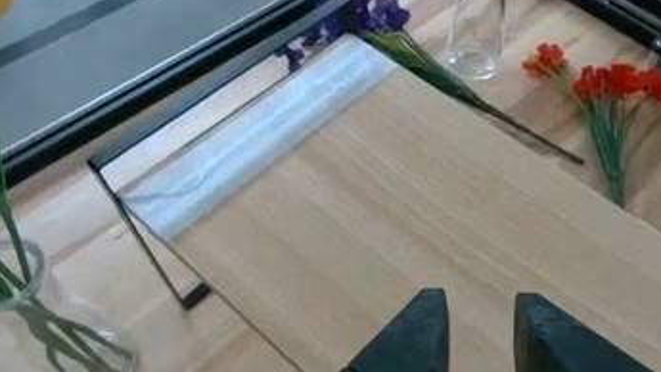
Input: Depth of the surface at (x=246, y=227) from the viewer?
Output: It's about 367 mm away.
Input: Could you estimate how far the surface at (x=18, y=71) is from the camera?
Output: Around 1902 mm.
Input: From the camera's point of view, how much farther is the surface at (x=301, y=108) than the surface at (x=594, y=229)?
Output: 71 mm, approximately.
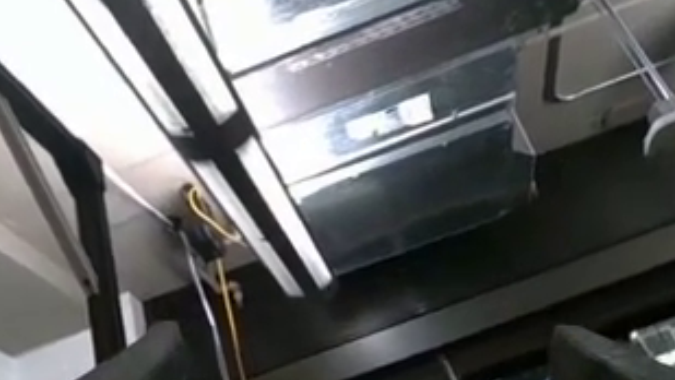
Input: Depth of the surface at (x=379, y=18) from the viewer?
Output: It's about 2263 mm away.
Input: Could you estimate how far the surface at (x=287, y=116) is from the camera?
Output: Around 2505 mm.
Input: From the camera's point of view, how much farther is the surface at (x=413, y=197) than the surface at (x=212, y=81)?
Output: 1517 mm, approximately.
